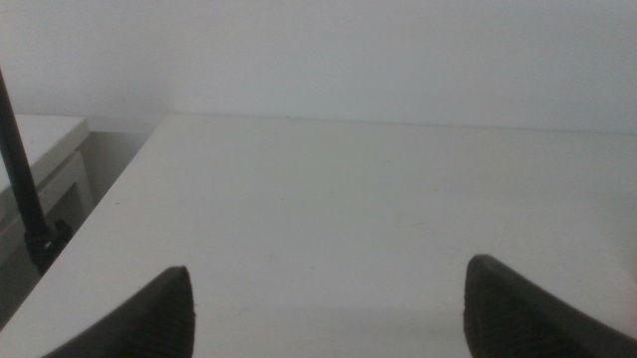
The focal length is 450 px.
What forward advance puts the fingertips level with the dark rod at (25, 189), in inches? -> 11.4 inches forward.
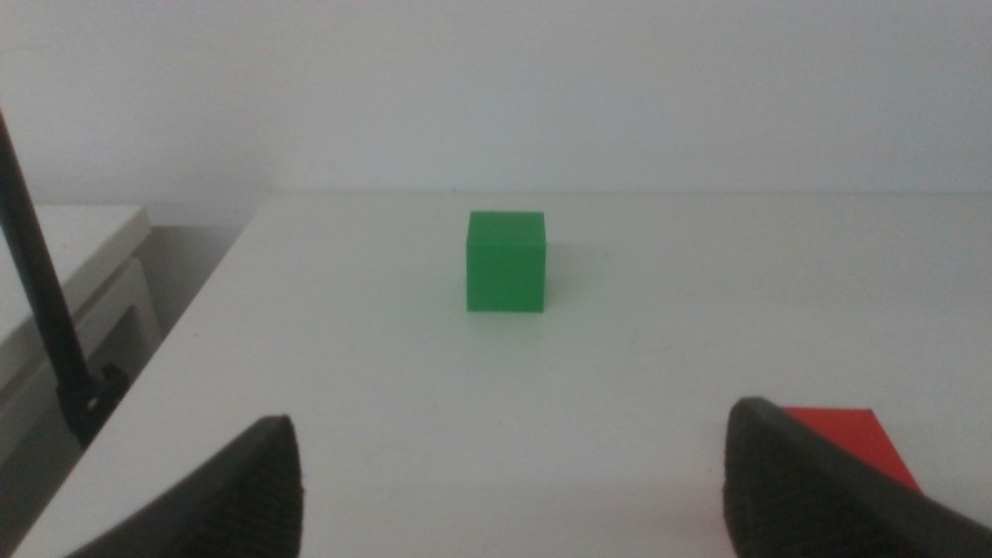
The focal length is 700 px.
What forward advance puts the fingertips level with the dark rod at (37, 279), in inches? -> 11.4 inches forward.
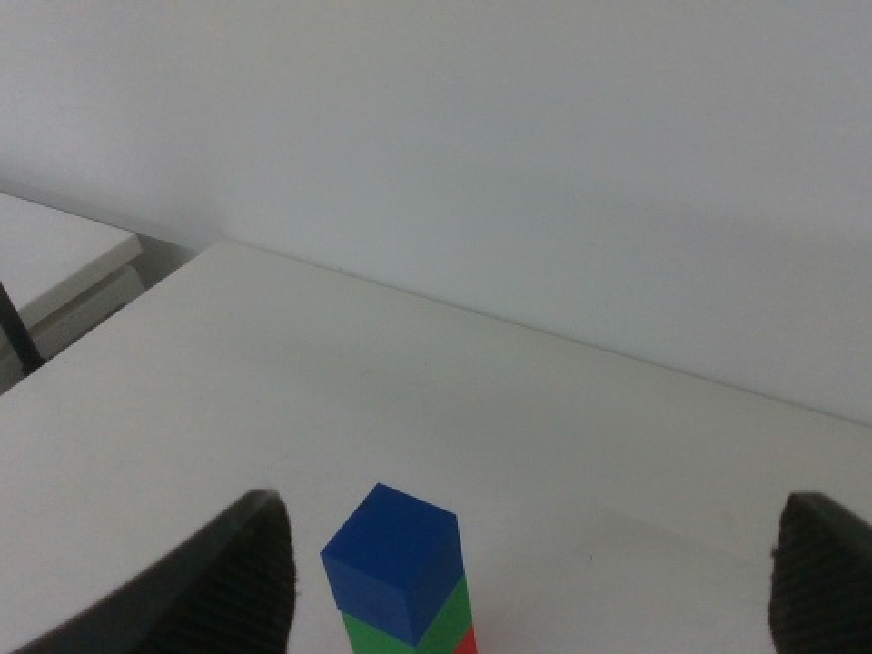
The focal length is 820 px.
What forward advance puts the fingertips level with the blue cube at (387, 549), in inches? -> 9.0 inches forward.
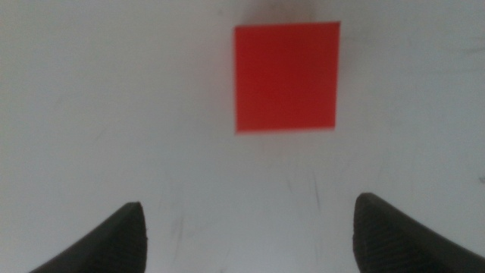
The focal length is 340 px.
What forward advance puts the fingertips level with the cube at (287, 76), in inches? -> 2.5 inches forward.
